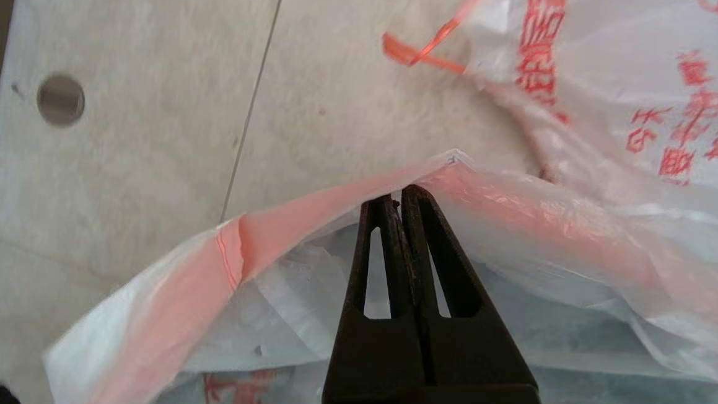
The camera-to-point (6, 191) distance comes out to 482 mm.
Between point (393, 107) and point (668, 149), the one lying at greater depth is point (393, 107).
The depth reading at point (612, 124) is 311 mm.
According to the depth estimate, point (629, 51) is 295 mm from the camera.
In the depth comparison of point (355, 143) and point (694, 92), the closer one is point (694, 92).
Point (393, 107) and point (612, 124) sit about 196 mm from each other.
